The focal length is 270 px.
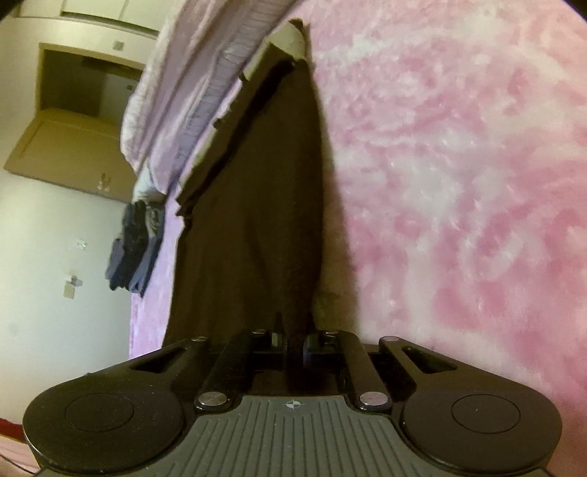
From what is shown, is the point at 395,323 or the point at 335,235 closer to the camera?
the point at 395,323

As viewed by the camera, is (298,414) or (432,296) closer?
(298,414)

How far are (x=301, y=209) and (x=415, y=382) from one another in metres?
0.128

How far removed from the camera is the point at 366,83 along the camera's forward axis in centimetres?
18.0

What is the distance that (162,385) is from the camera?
0.061m

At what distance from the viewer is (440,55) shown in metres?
0.120

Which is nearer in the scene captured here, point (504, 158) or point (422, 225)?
point (504, 158)

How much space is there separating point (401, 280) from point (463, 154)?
0.222 feet

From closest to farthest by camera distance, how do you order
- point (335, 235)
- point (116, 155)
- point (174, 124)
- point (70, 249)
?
point (335, 235) < point (174, 124) < point (70, 249) < point (116, 155)

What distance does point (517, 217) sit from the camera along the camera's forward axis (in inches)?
3.06

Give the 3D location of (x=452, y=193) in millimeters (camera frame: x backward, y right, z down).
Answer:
(-107, 74, -28)

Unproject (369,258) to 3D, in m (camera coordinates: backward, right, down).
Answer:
(-0.143, 0.044, 0.001)

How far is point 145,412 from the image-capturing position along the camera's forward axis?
0.050 metres

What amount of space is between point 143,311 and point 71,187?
5.196ft

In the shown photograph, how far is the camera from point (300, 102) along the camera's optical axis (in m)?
0.225

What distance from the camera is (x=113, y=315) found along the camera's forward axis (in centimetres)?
170.2

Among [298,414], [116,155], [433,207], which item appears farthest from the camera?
[116,155]

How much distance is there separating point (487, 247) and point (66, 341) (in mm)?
2148

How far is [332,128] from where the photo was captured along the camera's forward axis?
205mm

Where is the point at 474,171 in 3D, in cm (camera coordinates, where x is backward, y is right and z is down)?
(-9.8, 8.3, -3.7)

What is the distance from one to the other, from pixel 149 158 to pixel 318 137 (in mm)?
754

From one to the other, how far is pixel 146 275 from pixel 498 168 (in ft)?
3.544

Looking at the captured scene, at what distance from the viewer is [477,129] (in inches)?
3.85
